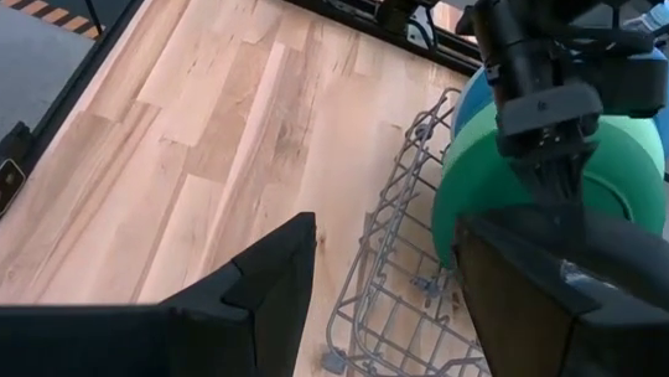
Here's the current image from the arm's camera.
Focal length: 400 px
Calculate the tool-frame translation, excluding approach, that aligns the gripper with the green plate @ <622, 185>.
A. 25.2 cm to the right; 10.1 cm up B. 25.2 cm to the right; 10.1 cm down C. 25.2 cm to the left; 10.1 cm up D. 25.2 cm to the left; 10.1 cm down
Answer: B. 25.2 cm to the right; 10.1 cm down
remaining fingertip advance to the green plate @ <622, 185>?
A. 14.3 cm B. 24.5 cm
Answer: B. 24.5 cm
